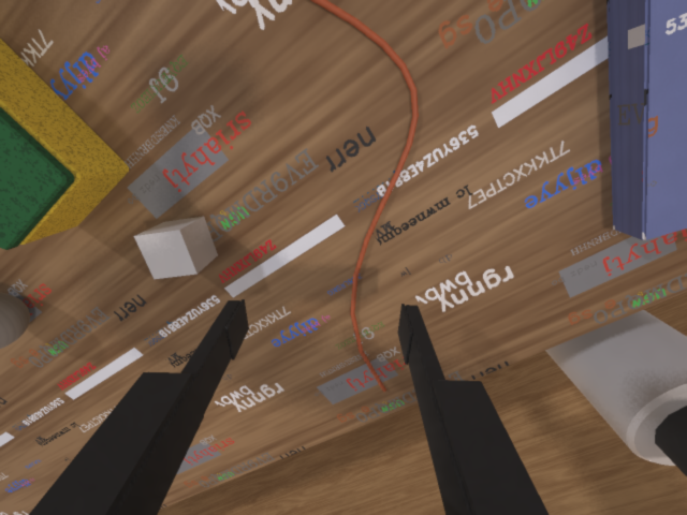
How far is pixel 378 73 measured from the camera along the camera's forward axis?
13.9cm

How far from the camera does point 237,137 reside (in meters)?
0.154

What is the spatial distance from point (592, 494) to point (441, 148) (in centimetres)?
47.4

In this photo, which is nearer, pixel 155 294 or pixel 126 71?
pixel 126 71

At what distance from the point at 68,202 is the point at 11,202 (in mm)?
19

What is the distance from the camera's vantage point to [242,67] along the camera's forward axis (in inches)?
5.54

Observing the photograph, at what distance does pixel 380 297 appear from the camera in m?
0.190

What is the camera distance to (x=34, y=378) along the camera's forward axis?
235 millimetres

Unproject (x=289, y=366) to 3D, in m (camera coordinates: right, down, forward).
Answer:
(-0.041, 0.083, 0.218)

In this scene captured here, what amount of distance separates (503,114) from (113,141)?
208 mm

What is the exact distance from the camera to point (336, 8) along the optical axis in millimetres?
127

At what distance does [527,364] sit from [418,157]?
53.7cm

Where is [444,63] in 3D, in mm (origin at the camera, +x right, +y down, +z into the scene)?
(48, -92, 137)

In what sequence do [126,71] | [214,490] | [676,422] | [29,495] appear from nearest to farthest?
[126,71], [676,422], [29,495], [214,490]

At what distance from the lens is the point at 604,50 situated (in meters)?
0.132

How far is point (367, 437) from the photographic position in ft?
1.967

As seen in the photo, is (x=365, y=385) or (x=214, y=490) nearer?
(x=365, y=385)
